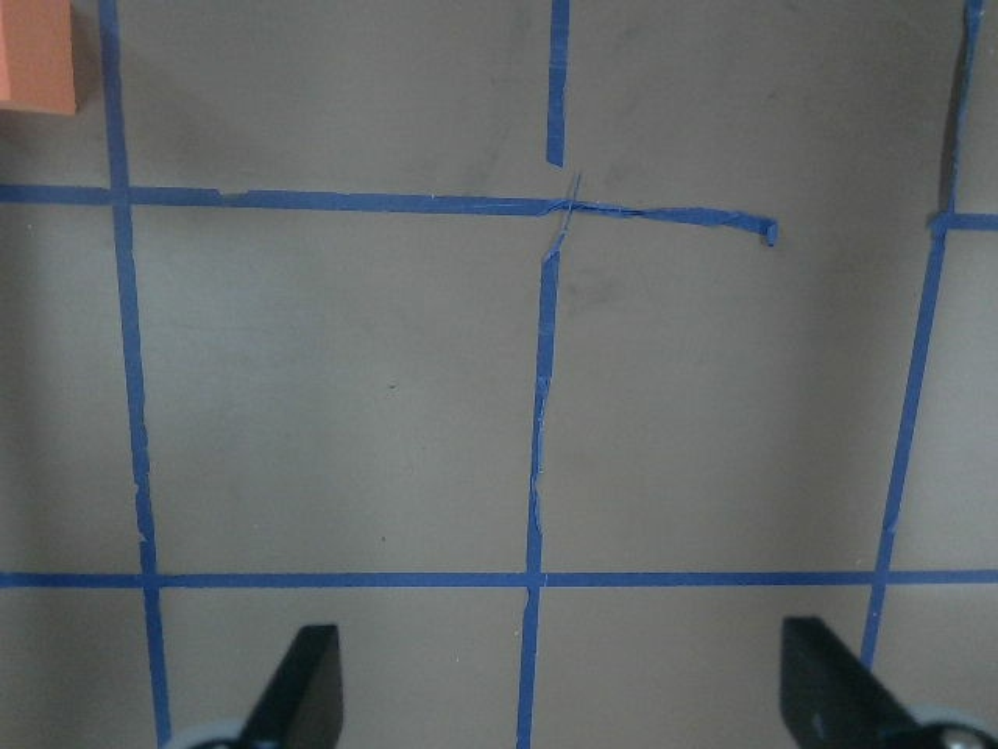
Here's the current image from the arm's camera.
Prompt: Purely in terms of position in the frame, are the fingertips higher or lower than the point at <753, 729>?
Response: higher

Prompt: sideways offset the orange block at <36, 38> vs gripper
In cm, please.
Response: 24.4 cm to the left

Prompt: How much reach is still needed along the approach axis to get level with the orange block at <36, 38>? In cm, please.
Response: 21.5 cm

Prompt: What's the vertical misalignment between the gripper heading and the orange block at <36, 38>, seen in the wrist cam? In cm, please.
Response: 20.4 cm up

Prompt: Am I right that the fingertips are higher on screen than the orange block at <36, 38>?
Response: no

